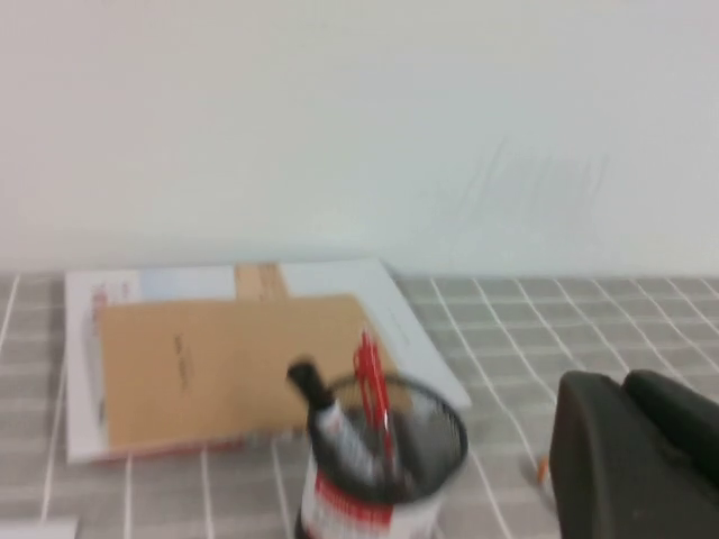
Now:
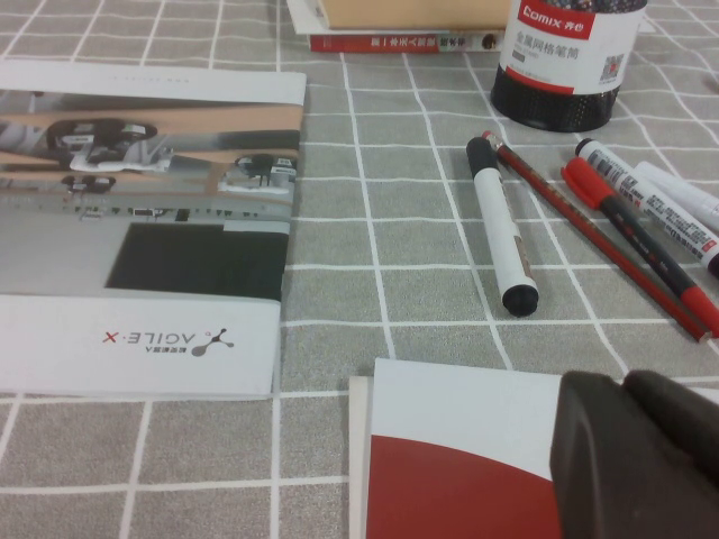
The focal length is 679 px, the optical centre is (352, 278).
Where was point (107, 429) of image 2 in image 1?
out of view
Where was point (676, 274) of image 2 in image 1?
out of view
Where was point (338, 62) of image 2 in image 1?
[122, 483]
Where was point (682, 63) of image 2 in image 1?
[499, 436]
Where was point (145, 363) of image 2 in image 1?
out of view
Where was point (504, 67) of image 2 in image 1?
[305, 525]
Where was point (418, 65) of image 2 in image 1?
[218, 473]
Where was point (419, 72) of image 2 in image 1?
[217, 491]
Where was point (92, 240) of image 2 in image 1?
out of view
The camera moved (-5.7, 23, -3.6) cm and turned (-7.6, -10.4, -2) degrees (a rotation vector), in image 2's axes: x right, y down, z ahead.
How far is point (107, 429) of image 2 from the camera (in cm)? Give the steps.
Same point in image 1: out of view, so can't triangulate
Depth ≈ 25.3 cm
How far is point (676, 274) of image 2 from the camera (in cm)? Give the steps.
Same point in image 1: out of view, so can't triangulate
Depth ≈ 32.7 cm
